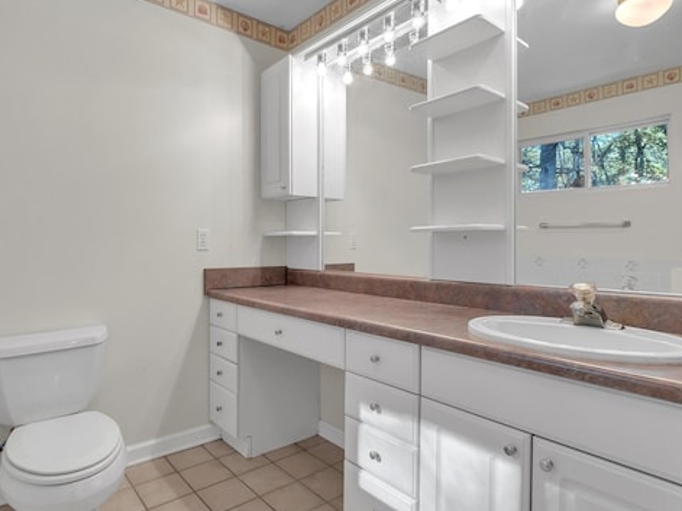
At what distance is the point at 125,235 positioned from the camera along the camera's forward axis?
6.50ft

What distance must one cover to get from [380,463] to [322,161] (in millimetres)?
1566

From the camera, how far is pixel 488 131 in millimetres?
1657

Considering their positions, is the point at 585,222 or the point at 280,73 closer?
the point at 585,222

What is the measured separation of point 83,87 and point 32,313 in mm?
1029

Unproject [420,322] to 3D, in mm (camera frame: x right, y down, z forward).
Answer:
(251, 214, 1392)

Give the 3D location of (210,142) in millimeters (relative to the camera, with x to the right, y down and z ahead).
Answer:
(-713, -614, 2263)

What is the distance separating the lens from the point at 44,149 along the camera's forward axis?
1753 mm

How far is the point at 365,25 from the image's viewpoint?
2.08m

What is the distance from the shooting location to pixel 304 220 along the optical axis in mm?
2472

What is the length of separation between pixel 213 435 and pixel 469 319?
1609 millimetres

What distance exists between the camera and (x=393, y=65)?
2.05 m

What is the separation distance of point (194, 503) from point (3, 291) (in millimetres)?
1187

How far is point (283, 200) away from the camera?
2.59 metres

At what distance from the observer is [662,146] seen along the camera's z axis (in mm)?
1287

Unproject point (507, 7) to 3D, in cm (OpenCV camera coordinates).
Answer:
(59, -89, 158)

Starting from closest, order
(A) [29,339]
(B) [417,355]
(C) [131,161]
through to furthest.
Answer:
(B) [417,355]
(A) [29,339]
(C) [131,161]

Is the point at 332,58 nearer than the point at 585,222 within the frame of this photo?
No

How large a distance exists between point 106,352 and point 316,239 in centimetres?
121

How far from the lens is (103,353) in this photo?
179cm

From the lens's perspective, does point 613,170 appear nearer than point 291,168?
Yes

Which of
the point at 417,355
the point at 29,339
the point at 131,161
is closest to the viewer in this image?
the point at 417,355

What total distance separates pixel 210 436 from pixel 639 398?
2.05 m
